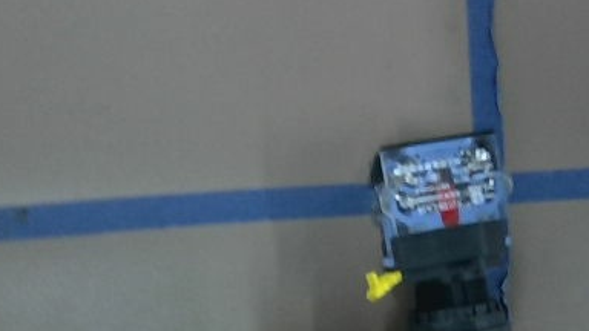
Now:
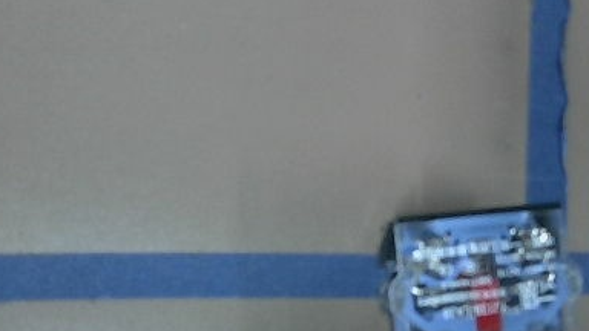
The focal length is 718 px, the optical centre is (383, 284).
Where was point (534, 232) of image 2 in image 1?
[477, 151]
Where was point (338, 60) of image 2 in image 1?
[328, 42]
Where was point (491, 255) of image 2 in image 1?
[448, 168]
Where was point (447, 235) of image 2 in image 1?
[416, 156]
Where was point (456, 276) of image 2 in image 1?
[425, 184]
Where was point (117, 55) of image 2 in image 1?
[168, 49]
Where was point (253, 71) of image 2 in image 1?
[267, 54]
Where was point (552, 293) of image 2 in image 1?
[493, 192]
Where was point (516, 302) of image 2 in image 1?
[468, 200]
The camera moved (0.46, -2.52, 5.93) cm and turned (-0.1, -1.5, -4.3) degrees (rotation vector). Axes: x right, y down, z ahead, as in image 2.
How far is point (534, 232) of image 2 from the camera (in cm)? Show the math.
In image 1: (477, 151)
Lens distortion: small
Corrected for the turn = (477, 151) rotated by (0.1, 1.5, 4.3) degrees = (506, 157)
Disparity in y = 157 − 232 = -75 px
Pixels from centre = 157 − 284 = -127 px
Depth = (focal length × move down − pixels from centre × move ahead) ÷ disparity = (718 × (-2.52) − (-127) × 5.93) ÷ (-75) = (-1809.36 − (-753.11)) ÷ (-75) = -1056.25 ÷ (-75) = 14.1 cm
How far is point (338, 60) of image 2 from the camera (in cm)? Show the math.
In image 1: (328, 42)
Lens distortion: small
Corrected for the turn = (328, 42) rotated by (0.1, 1.5, 4.3) degrees = (365, 38)
Disparity in x = 365 − 338 = 27 px
Pixels from centre = 365 − 383 = -18 px
Depth = (focal length × move right − pixels from centre × move ahead) ÷ disparity = (718 × 0.46 − (-18) × 5.93) ÷ 27 = (330.28 − (-106.74)) ÷ 27 = 437.02 ÷ 27 = 16.2 cm
